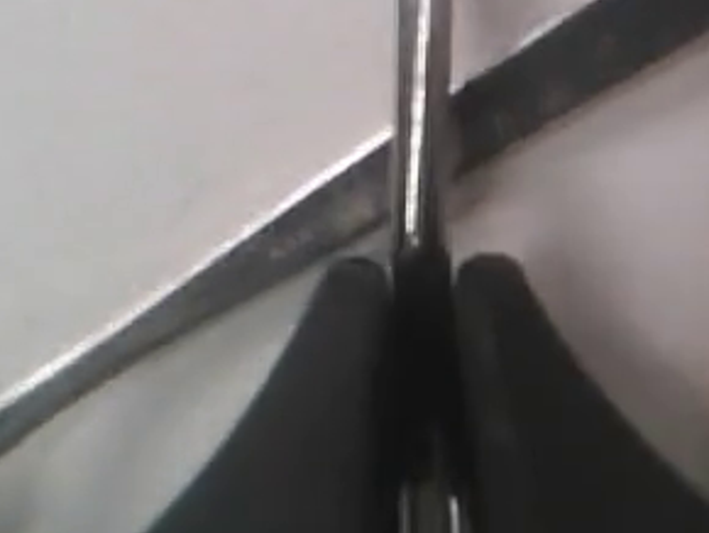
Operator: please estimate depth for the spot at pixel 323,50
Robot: 0.122 m from the camera.
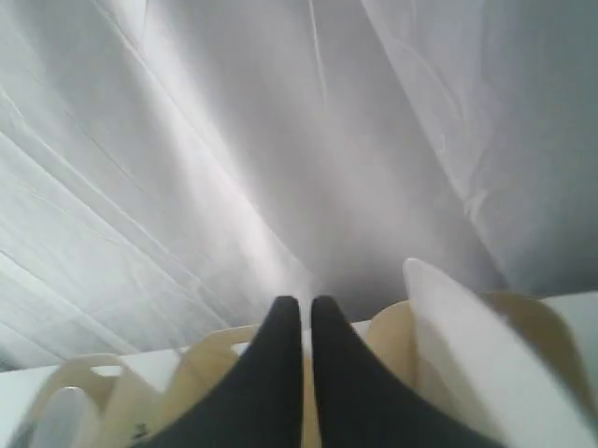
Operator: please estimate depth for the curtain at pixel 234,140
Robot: 0.561 m from the camera.
